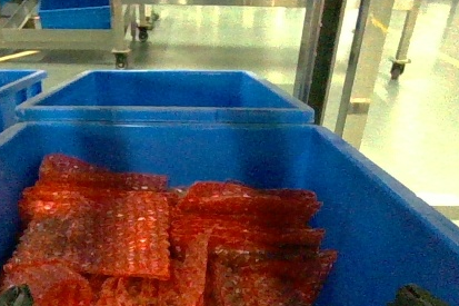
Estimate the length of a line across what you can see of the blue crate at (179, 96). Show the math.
Physical size: about 34.9 cm
Edges: (40, 95), (292, 97)
Apparent size = sqrt((292 - 40)^2 + (97 - 95)^2) = 252 px
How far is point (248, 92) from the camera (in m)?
0.871
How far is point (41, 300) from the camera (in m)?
0.300
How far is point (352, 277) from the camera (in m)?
0.375
